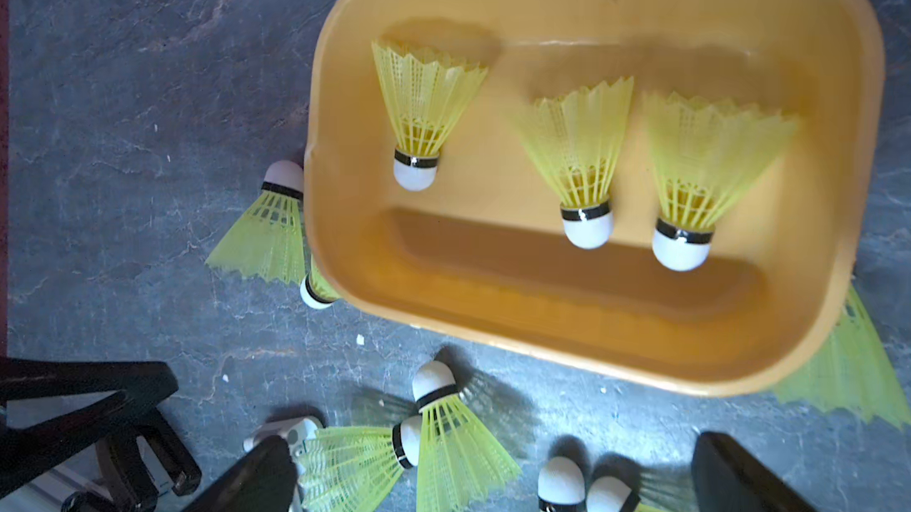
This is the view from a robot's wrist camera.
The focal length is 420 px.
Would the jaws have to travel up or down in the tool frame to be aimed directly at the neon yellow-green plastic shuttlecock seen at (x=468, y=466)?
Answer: Down.
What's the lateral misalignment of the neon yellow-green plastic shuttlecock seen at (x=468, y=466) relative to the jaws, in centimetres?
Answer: 1.4 cm left.
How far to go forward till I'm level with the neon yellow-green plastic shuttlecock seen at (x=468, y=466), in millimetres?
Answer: 87 mm.
